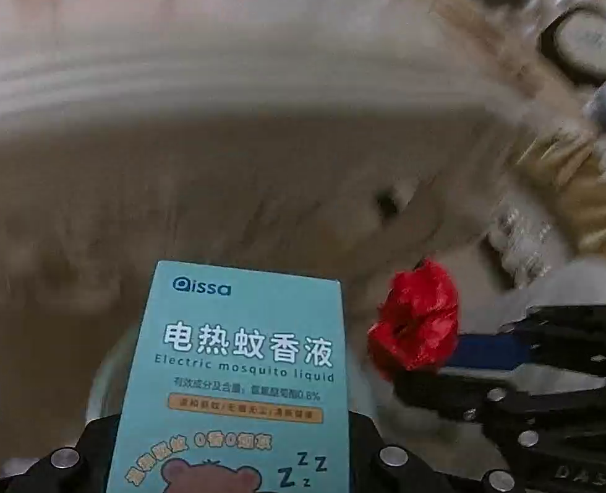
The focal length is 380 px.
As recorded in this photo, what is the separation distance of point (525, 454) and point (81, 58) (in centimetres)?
17.0

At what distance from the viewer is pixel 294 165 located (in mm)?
219

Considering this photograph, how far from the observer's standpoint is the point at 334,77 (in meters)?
0.15

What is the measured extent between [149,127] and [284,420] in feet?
0.35

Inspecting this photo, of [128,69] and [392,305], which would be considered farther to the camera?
[392,305]

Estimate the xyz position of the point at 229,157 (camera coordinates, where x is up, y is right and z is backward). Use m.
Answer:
(0.041, -0.032, -0.169)

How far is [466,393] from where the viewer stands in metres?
0.12

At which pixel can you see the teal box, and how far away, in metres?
(229,445), 0.062 metres

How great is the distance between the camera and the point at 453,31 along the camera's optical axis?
27.6cm

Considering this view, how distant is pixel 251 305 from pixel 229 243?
0.19 meters

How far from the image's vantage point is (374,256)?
0.52 metres

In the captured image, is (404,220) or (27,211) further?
(404,220)

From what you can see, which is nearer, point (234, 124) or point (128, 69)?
point (128, 69)

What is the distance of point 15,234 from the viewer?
14.5cm

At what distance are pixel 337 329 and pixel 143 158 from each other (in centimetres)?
10.5

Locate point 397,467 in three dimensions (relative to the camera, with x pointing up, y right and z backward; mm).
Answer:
(-45, 22, -69)

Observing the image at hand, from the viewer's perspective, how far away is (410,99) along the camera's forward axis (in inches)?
7.05

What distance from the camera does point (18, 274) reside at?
0.577 ft
